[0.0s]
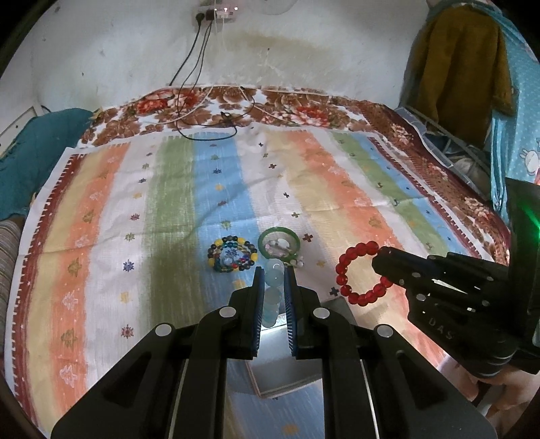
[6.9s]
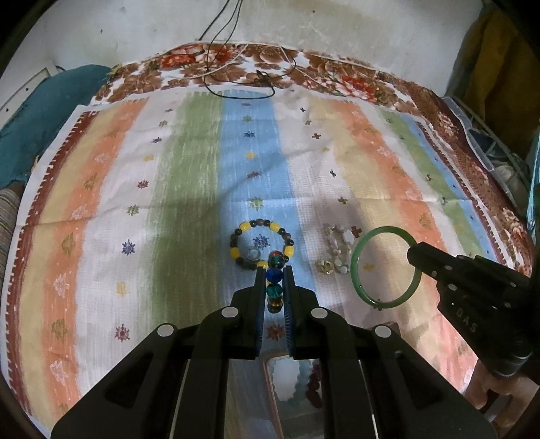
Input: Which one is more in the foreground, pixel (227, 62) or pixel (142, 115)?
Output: pixel (142, 115)
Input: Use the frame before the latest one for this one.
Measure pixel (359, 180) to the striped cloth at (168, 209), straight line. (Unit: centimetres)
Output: 51.2 cm
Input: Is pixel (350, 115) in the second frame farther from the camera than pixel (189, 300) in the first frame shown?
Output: yep
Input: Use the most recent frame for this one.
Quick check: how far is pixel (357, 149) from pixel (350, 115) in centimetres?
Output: 17.1 cm
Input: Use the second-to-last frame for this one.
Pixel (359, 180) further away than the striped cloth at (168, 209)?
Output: yep
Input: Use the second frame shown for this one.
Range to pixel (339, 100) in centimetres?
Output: 55.4 cm
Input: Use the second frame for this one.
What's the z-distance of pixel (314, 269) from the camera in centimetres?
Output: 26.1 cm
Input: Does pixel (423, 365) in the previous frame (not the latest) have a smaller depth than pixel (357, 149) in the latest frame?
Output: yep
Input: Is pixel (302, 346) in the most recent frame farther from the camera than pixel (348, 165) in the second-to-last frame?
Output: nope
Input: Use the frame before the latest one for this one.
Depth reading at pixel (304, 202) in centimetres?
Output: 45.1 cm
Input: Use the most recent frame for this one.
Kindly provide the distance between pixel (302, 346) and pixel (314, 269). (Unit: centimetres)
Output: 20.4 cm
